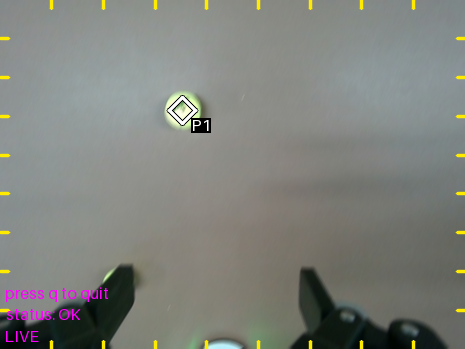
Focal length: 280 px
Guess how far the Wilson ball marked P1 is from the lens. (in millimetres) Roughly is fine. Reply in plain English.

It's roughly 524 mm from the lens.

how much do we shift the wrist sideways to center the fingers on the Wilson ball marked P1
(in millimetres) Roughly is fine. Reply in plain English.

About 89 mm to the left, I think.

